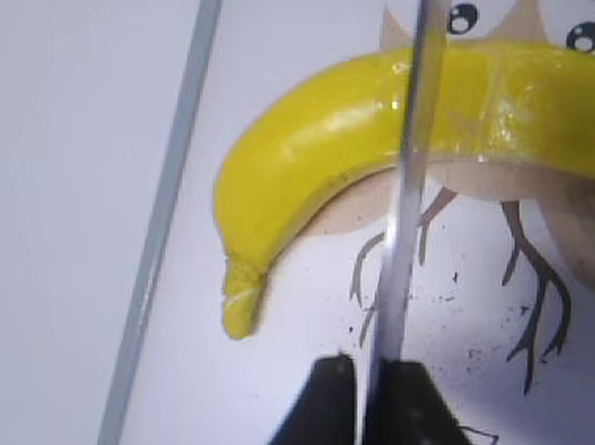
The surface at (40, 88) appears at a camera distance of 29.6 centimetres.
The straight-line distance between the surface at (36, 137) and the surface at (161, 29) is 6.3 centimetres.
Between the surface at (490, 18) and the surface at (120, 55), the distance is 13.3 centimetres.
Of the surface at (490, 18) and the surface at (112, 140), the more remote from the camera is the surface at (112, 140).
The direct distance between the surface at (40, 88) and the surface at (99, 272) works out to 7.3 centimetres.
